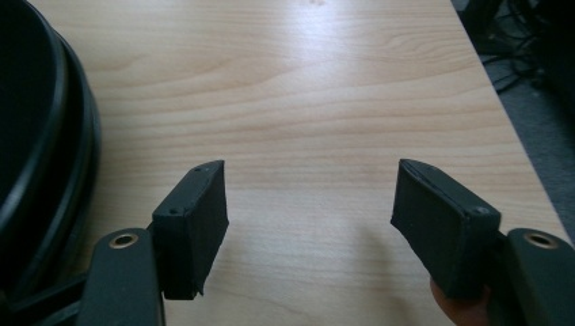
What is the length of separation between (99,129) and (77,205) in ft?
0.108

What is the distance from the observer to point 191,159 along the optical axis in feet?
0.441

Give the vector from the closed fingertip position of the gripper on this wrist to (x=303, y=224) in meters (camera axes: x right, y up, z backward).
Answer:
(-0.002, -0.018, -0.006)

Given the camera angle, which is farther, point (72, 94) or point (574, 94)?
point (574, 94)

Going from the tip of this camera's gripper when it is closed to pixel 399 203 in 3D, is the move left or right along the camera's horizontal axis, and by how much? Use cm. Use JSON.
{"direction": "right", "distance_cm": 2.6}

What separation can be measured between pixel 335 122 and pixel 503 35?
5.219 feet

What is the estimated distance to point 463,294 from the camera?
6.9cm

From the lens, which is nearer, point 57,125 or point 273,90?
point 57,125

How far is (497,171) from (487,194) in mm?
14

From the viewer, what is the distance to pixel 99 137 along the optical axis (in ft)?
0.350

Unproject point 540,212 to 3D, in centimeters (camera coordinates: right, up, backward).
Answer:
(10.5, -2.1, -12.2)

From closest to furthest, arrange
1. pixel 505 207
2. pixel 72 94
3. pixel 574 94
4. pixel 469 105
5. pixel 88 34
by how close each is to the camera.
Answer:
pixel 72 94 → pixel 505 207 → pixel 469 105 → pixel 88 34 → pixel 574 94

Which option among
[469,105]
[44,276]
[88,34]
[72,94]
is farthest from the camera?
[88,34]

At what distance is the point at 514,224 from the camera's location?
0.119 meters

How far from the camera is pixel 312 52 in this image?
0.574ft

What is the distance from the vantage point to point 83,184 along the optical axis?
0.090 metres

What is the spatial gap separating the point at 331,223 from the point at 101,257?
82 mm

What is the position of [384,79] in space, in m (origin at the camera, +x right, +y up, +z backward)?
(0.054, 0.046, -0.163)

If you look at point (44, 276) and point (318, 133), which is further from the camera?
point (318, 133)

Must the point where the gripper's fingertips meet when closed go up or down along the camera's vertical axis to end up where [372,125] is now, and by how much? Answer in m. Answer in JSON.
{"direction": "up", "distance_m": 0.025}

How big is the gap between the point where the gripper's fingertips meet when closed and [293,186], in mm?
17

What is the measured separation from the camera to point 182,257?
67 millimetres

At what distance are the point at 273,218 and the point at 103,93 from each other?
0.116 m

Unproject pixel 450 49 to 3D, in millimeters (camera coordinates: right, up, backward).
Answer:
(99, 69, -178)

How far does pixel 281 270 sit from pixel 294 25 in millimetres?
152

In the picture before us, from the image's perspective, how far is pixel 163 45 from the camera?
178 mm

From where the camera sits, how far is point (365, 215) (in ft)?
0.396
